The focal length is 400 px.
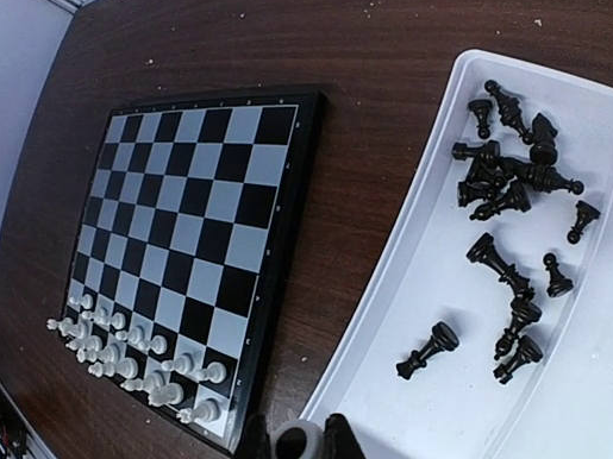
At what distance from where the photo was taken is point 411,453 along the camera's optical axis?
0.219 m

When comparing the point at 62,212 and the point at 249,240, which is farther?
the point at 62,212

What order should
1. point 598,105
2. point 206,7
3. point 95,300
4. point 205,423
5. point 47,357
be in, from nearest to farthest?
point 598,105 < point 205,423 < point 95,300 < point 206,7 < point 47,357

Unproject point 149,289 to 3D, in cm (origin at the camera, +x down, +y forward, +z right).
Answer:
(5.3, 33.2, -13.7)

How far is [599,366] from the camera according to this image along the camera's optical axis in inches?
7.01

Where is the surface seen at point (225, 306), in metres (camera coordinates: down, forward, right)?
(0.057, 0.290, -0.059)

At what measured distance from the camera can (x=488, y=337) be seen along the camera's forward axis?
21.3cm

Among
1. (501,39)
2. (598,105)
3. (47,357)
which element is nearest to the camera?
(598,105)

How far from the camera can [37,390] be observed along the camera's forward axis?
44.0cm

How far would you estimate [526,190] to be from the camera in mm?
215

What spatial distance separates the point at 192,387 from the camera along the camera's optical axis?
0.292 m

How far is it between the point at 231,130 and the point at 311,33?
110 mm

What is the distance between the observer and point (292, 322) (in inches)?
11.02

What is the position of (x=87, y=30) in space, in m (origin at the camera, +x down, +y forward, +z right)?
(-0.342, 0.565, -0.375)

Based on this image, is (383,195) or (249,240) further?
(249,240)

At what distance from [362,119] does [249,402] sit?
0.219 m

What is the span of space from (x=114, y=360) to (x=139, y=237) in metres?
0.120

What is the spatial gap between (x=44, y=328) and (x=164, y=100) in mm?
342

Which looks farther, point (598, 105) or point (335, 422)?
point (598, 105)

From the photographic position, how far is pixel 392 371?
23.7 cm

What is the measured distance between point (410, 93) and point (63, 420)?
1.695ft

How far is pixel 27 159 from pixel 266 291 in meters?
0.568

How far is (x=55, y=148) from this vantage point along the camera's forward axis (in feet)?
1.709
